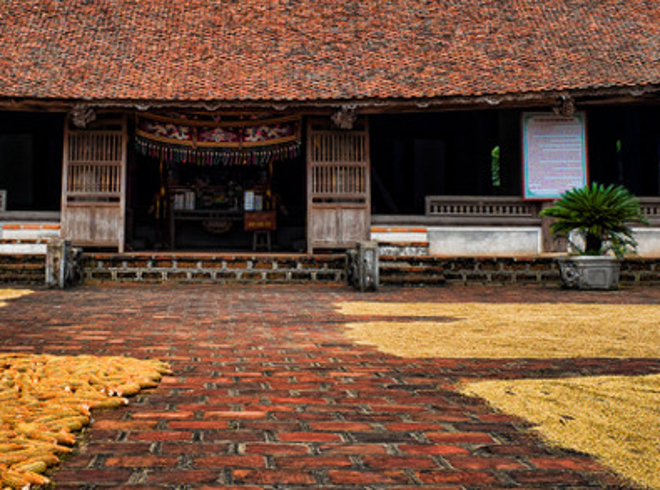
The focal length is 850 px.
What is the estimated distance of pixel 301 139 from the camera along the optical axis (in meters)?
15.2

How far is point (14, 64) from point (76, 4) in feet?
8.99

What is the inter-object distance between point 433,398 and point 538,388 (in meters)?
0.58

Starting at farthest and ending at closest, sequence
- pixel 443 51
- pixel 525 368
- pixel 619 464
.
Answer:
pixel 443 51, pixel 525 368, pixel 619 464

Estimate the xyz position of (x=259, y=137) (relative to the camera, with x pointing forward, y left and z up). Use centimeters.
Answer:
(1503, 128, 192)

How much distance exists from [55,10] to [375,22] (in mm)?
6288

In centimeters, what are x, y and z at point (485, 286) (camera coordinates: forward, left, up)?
(1341, -229, -60)

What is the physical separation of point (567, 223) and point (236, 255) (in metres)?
5.02

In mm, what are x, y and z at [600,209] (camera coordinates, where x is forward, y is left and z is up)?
(13072, -3876, 546)

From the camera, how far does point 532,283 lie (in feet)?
45.3

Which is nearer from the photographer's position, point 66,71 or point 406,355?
point 406,355

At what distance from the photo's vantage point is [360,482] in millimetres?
2692

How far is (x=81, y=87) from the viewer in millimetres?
13892

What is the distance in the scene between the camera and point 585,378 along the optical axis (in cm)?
466

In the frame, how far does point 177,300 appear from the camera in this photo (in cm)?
986

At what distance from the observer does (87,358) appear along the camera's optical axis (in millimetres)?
4680

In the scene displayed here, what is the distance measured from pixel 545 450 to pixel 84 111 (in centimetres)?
1210

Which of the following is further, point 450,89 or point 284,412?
point 450,89

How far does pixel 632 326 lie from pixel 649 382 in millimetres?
3145

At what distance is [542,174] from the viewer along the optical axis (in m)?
15.5

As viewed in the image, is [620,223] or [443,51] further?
[443,51]

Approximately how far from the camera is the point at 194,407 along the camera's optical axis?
147 inches

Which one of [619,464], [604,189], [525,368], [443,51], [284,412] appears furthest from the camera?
[443,51]
